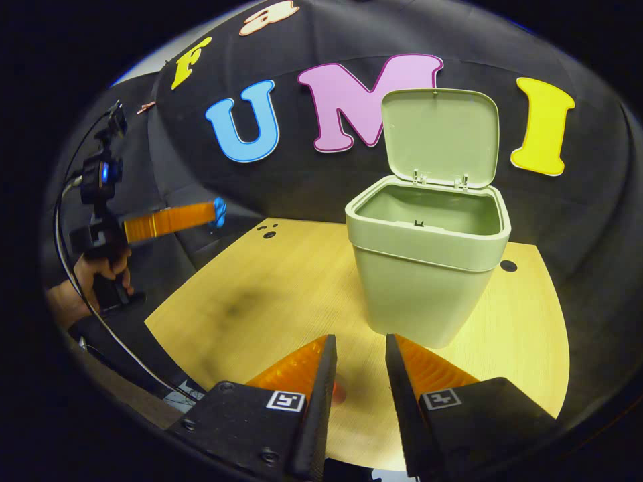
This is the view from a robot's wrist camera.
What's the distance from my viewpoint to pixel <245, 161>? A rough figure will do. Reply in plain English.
Depth: 676mm.
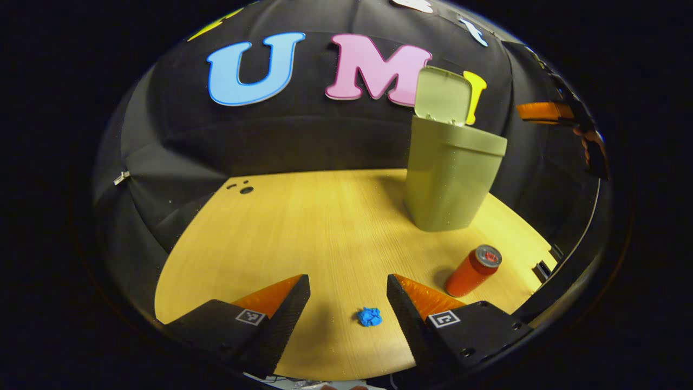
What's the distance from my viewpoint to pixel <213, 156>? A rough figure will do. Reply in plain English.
Depth: 475mm.
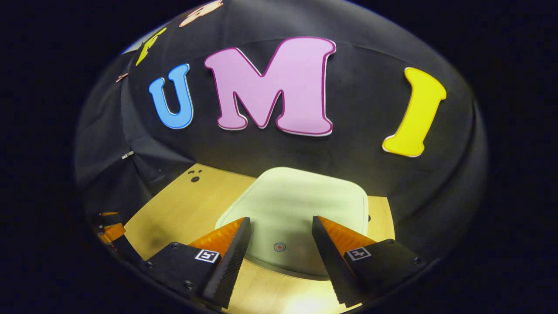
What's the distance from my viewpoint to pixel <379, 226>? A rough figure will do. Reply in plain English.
Depth: 364mm.
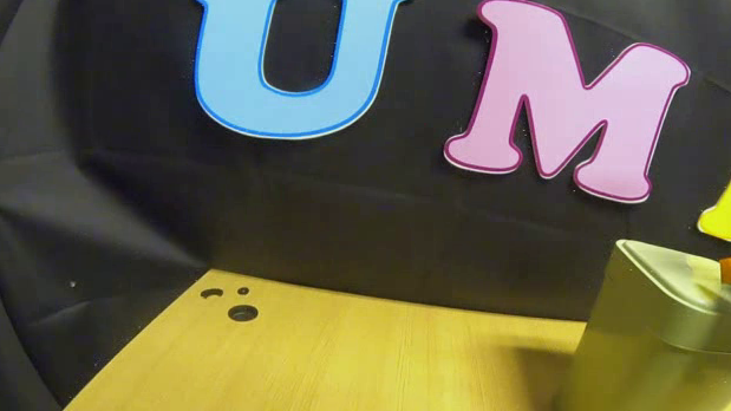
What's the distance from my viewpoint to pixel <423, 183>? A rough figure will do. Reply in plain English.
Depth: 544mm.
